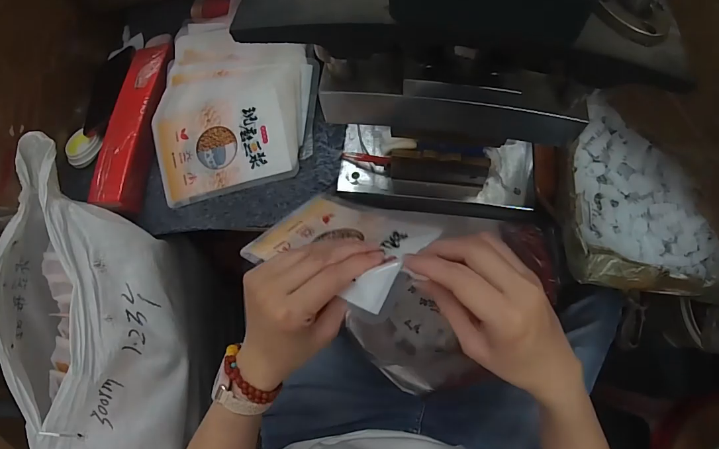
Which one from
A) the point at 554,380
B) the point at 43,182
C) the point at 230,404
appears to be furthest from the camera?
the point at 43,182

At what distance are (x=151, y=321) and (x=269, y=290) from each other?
8.86 inches

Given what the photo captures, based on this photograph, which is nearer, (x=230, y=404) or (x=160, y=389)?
(x=230, y=404)

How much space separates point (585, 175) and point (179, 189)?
460 millimetres

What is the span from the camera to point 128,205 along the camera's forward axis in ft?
1.39

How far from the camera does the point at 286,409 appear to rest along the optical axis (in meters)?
0.49

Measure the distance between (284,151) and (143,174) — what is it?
0.587 feet

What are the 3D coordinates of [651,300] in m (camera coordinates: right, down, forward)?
(0.851, 0.202, 0.956)

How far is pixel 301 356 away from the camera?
289 mm

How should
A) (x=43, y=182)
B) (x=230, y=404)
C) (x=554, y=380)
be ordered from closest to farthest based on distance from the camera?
(x=554, y=380)
(x=230, y=404)
(x=43, y=182)

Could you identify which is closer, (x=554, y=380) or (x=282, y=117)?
(x=554, y=380)

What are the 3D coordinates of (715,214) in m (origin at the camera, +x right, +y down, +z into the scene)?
(0.351, -0.023, 0.291)

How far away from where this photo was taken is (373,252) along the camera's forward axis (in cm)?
29.6

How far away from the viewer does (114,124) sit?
1.440 ft

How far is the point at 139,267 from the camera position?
0.41 metres

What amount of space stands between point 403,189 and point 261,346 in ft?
0.79

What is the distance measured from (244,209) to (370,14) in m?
0.31

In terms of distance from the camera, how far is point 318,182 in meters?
0.45

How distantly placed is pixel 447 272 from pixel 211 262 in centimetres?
50.7

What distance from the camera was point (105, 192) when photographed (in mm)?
413

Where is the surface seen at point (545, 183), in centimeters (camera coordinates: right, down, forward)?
(20.8, -5.1, 42.6)

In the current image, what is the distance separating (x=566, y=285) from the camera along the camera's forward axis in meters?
0.59

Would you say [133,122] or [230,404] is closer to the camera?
[230,404]
